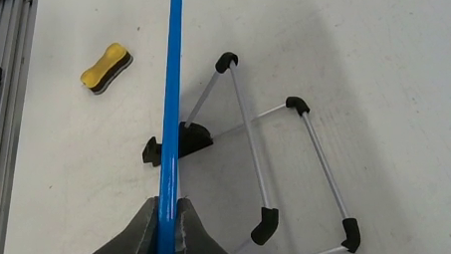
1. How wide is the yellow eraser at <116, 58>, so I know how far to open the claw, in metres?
0.033 m
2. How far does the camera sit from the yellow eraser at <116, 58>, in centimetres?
51.5 cm
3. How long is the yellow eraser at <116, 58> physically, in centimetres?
7.0 cm
